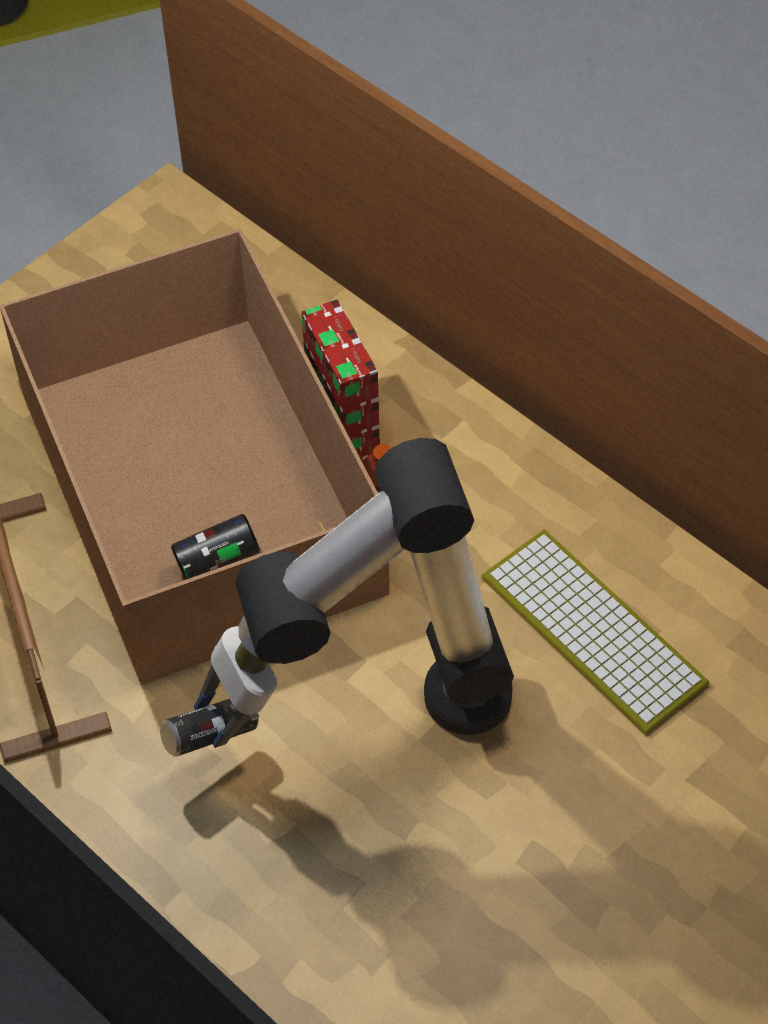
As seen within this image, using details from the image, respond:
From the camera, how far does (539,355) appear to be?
3.158 m

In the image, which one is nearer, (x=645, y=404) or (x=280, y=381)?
(x=645, y=404)

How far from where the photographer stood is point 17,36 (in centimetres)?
471.2

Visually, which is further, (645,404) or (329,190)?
(329,190)

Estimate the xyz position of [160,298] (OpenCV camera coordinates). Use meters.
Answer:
(-0.361, -0.345, 3.223)

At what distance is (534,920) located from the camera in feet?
8.972

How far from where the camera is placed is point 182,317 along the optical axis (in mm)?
3280

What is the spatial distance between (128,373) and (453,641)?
866 mm

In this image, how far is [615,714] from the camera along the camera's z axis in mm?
2916

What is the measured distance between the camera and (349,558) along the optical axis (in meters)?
2.475

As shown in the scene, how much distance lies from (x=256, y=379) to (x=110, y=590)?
0.540 m

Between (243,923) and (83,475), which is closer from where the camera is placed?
(243,923)

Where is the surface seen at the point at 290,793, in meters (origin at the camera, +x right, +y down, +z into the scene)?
(-0.134, 0.402, 2.851)

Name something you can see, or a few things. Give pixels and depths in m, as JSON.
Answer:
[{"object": "can", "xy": [199, 728], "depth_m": 2.752}]

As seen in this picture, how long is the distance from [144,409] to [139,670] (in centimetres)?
51.6

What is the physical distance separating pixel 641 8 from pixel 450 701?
7.996ft

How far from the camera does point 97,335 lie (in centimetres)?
323.1

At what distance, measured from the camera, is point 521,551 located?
3062mm
